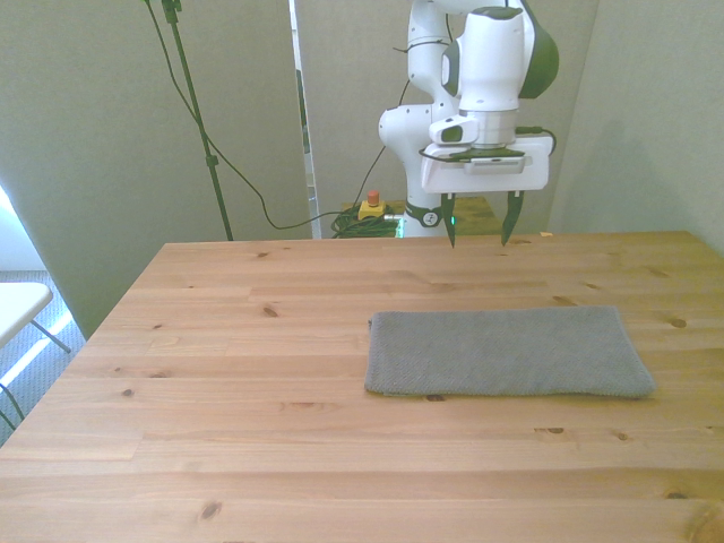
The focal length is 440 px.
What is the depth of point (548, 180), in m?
0.676
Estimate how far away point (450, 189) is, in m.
0.688
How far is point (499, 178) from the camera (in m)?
0.677
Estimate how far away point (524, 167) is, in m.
0.669
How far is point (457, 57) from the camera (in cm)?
64.0
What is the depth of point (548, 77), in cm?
67.5
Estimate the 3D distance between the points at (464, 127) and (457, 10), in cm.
31.3
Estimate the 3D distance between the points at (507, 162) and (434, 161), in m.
0.111
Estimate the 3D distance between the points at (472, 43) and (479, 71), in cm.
4.0
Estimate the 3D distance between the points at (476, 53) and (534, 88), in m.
0.150
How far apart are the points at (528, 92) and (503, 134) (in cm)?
13.0
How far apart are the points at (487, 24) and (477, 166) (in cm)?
19.0
